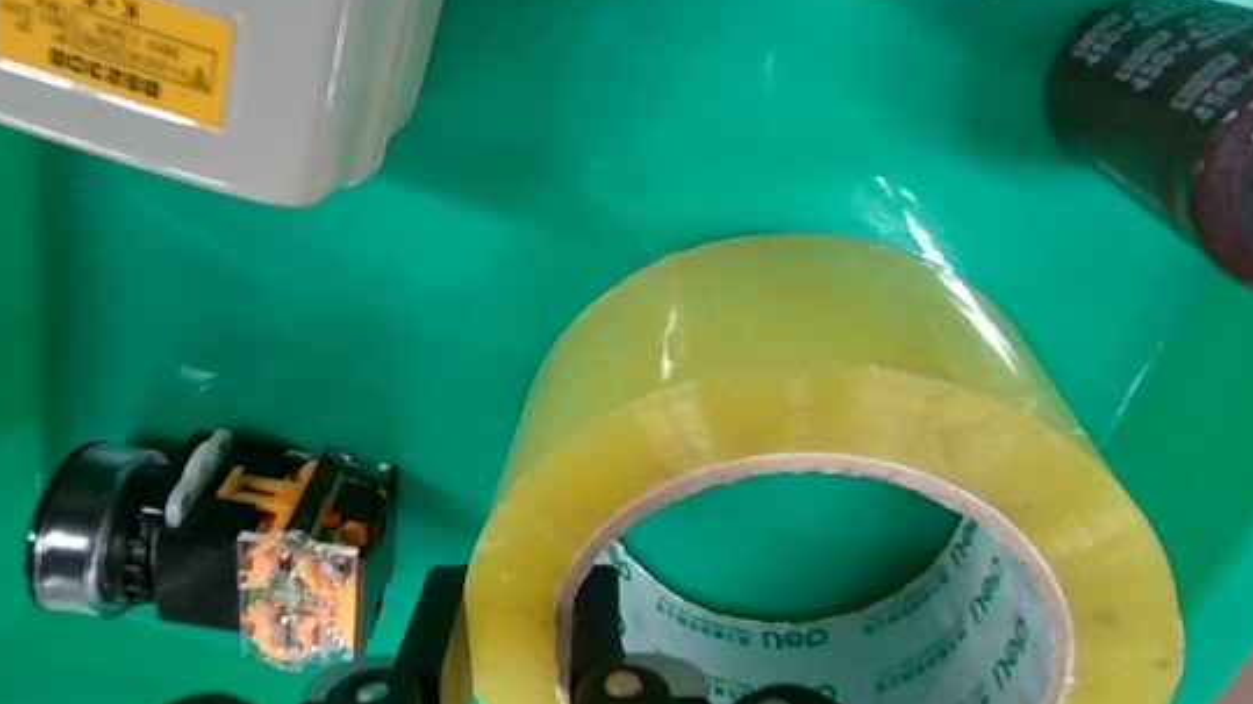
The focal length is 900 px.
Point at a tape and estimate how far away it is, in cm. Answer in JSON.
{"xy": [1019, 663], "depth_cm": 14.6}
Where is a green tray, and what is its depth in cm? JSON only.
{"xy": [668, 75], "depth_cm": 15.5}
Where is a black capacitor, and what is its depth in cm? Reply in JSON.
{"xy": [1184, 94], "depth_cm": 11.0}
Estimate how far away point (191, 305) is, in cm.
18.6
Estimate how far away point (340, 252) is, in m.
0.177
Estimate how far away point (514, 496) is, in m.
0.133
